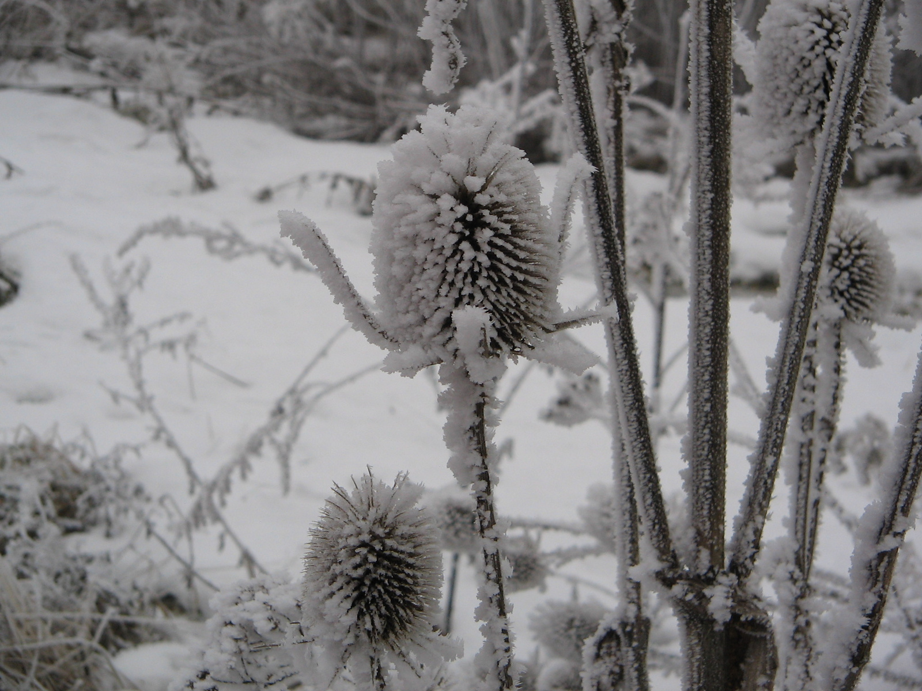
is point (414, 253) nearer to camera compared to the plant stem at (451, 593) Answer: yes
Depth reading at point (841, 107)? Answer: I'd estimate 20.9 centimetres.
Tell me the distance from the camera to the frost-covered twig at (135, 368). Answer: Around 53.2 centimetres.
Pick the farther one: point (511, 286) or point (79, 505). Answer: Point (79, 505) is further away.
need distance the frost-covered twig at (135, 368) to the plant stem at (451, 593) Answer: roughly 28.1 centimetres
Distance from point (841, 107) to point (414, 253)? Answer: Around 13.3 centimetres, point to point.
